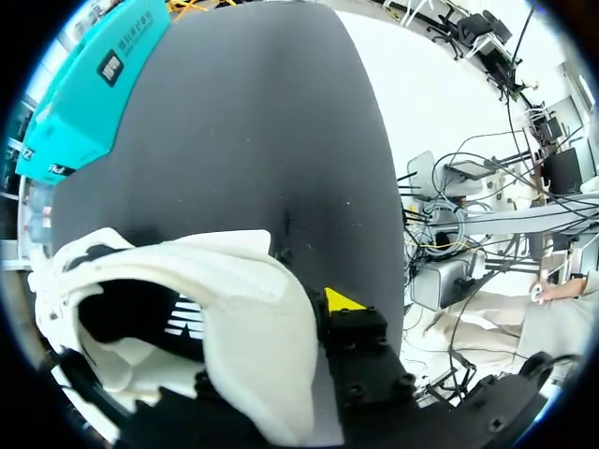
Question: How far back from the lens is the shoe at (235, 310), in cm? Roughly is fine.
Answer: About 6 cm

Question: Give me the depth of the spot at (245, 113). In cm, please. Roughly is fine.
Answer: About 21 cm

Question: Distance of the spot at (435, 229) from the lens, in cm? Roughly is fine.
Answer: About 87 cm

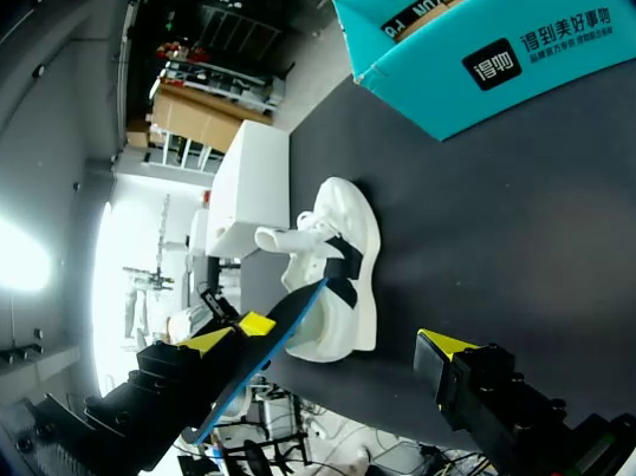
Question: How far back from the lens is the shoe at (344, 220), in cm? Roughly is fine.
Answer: About 37 cm

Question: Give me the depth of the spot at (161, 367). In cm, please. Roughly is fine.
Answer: About 6 cm

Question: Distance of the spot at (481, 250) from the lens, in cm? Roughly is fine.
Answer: About 24 cm

